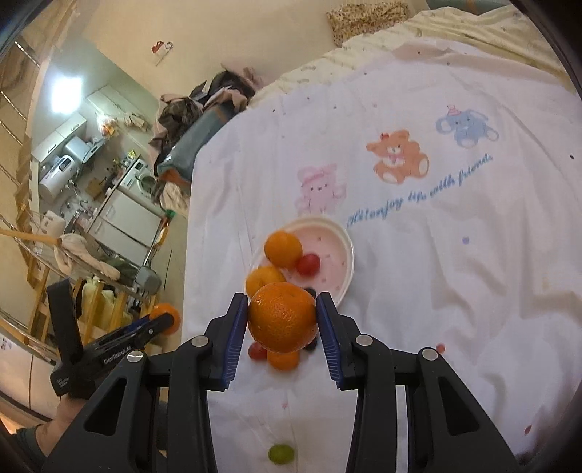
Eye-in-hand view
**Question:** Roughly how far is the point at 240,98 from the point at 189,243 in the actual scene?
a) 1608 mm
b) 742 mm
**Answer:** b) 742 mm

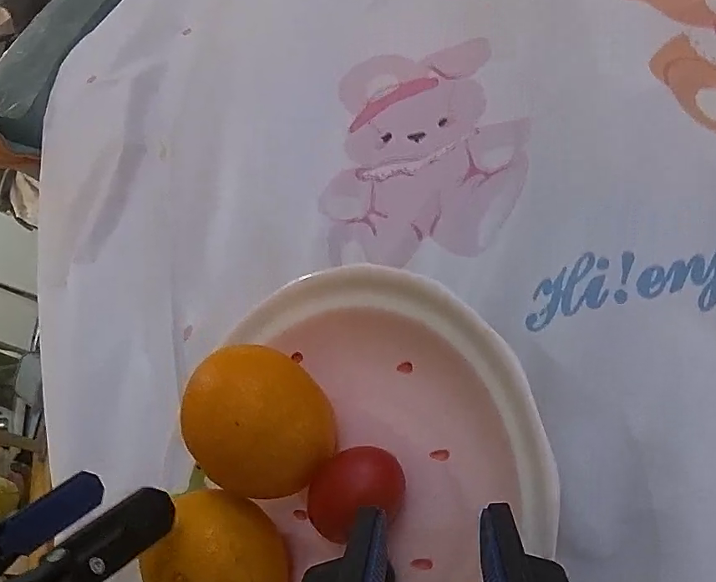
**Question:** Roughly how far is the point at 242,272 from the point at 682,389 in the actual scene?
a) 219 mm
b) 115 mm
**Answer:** a) 219 mm

